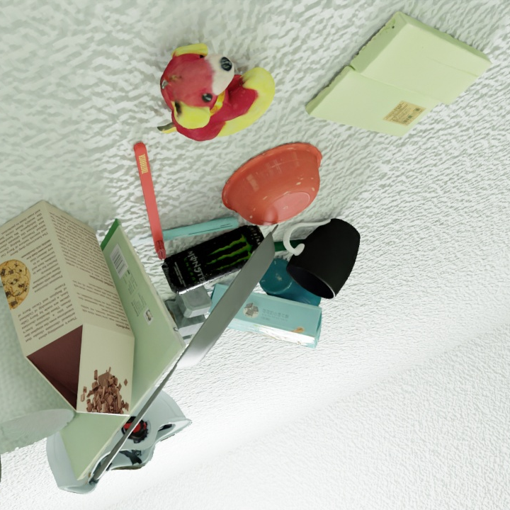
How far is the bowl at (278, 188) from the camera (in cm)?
76.9
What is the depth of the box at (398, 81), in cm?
69.2
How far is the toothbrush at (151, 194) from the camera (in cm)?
70.3
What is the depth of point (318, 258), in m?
0.90
